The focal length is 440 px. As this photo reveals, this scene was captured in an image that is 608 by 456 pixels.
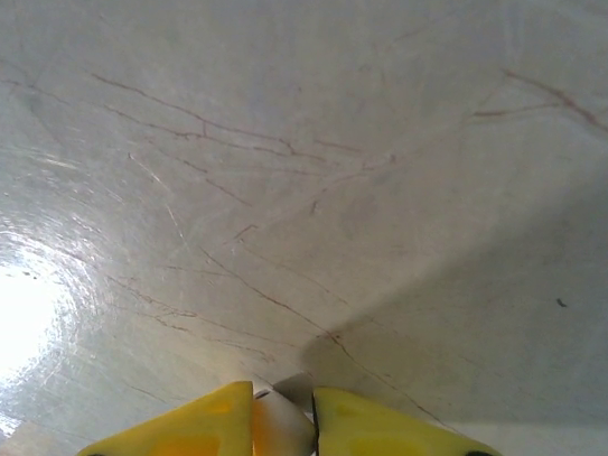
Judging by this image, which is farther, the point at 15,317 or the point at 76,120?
the point at 15,317

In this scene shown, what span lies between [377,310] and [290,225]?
0.021 metres

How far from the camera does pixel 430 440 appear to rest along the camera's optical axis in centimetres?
6.7

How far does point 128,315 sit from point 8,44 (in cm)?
5.6

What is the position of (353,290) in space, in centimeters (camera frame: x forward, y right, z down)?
(7.2, 0.8, 1.0)

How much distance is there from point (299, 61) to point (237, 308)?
0.156ft

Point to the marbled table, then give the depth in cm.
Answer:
(283,140), 6.0 cm

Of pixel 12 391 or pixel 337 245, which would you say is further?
pixel 12 391

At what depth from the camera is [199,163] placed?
0.066m

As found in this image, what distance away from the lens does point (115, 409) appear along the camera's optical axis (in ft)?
0.412

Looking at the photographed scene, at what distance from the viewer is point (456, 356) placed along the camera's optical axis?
7.4cm

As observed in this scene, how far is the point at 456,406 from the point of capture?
0.081 m

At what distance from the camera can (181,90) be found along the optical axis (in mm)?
59

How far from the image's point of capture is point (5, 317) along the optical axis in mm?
112

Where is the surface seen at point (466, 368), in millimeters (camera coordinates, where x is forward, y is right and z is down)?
(75, 27, 24)

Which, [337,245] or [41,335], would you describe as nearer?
[337,245]

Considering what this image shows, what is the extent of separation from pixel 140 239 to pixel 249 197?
0.026 meters

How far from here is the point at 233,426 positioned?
7.0 cm
